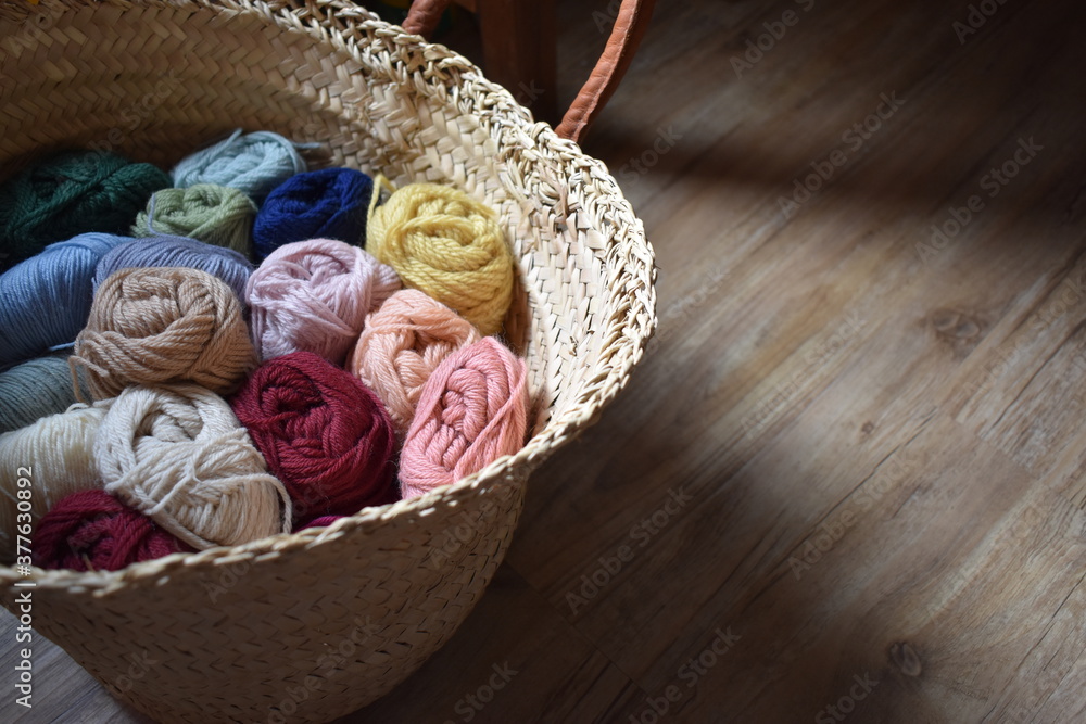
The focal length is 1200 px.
Question: What distance separates the beige yarn ball seen at 190,467 from the spot at pixel 357,128? In cm, please. Roughly is fine.
Answer: About 22 centimeters apart.

Question: What distance is there between the dark red yarn ball seen at 319,434 and the spot at pixel 75,76? In cm, please. Roughly is fine.
Answer: Around 24 centimeters.

Question: Tell me how far into the scene the teal yarn ball seen at 242,164 sits, measured from the camera. In cm, please. Roughly is fine.
Answer: Roughly 61 centimeters.

Question: the depth at the beige yarn ball seen at 190,467? In cm, please. Roughly is fine.
Answer: 48 centimeters.

